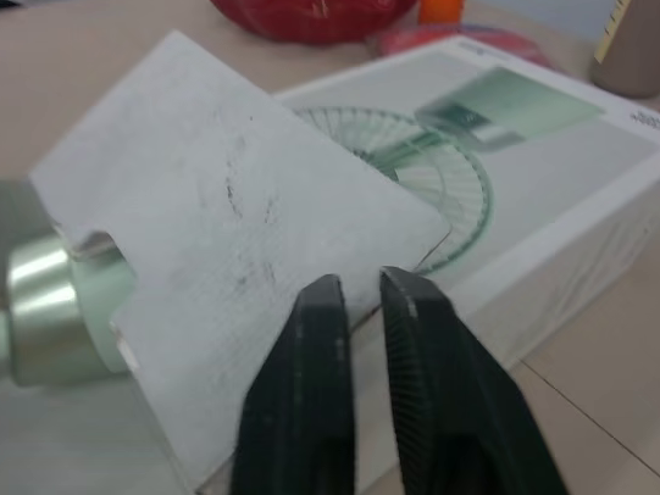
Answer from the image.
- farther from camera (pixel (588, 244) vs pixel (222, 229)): pixel (588, 244)
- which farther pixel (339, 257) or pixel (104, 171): pixel (104, 171)
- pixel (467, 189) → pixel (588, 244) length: 0.046 m
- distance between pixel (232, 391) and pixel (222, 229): 0.046 m
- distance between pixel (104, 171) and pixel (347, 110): 0.107 m
